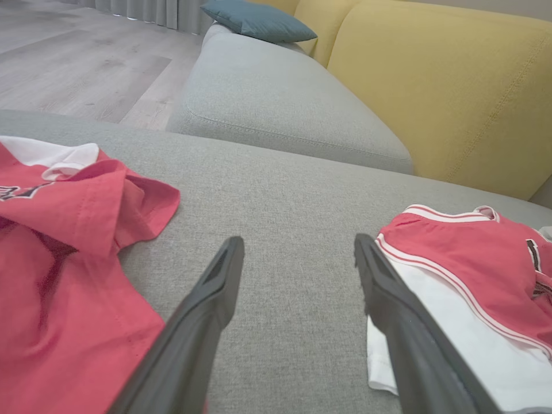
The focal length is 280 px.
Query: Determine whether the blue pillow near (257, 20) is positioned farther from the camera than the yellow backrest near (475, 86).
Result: yes
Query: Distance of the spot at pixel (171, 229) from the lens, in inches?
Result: 8.6
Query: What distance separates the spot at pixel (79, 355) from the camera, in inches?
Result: 5.0
